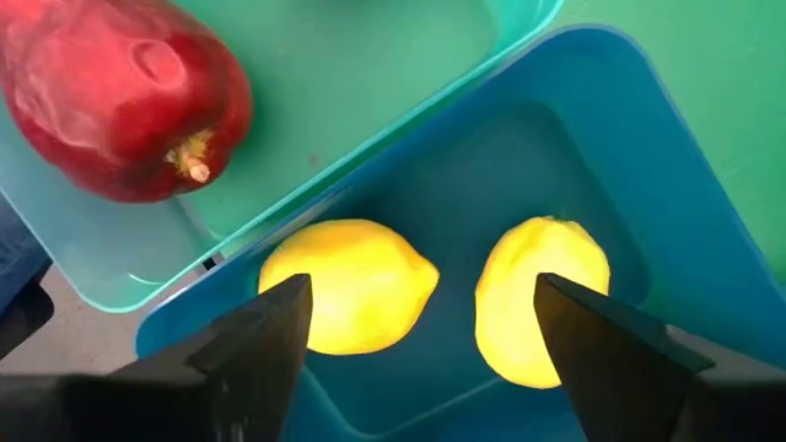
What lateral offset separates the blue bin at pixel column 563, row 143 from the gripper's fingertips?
Right 2.4 in.

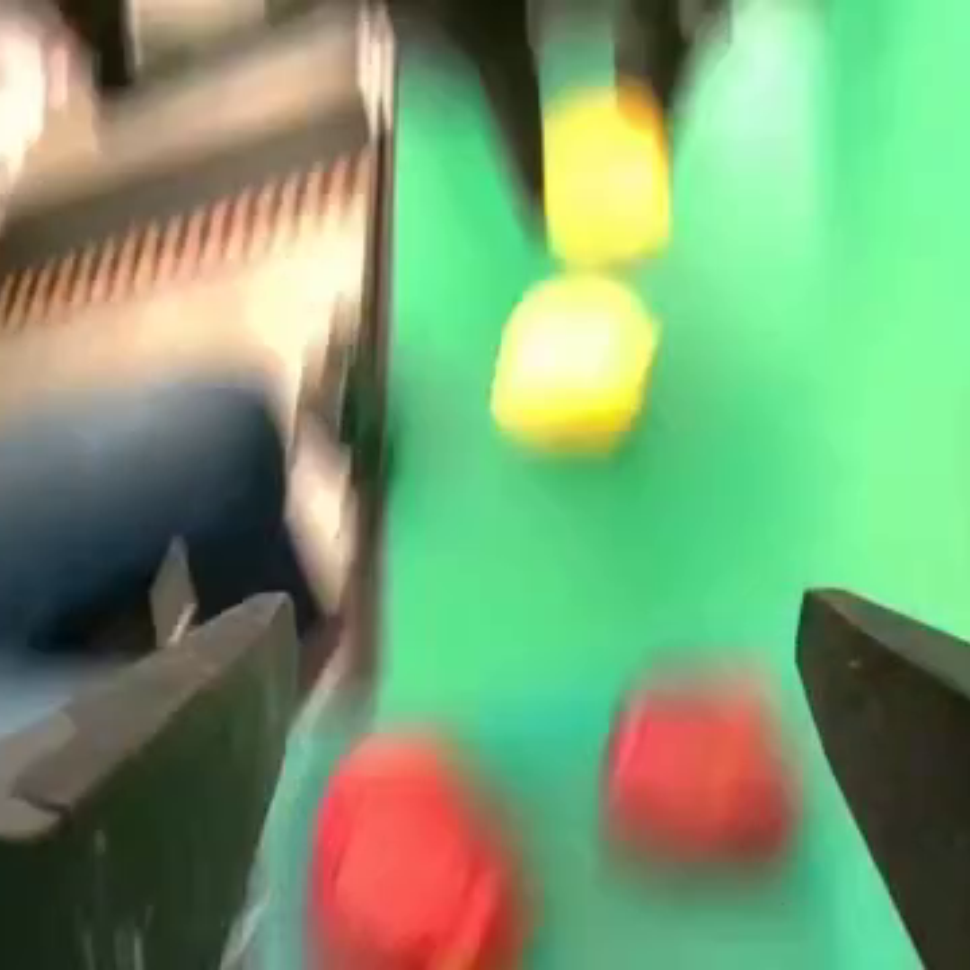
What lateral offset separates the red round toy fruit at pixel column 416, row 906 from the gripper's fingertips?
Left 1.2 in.

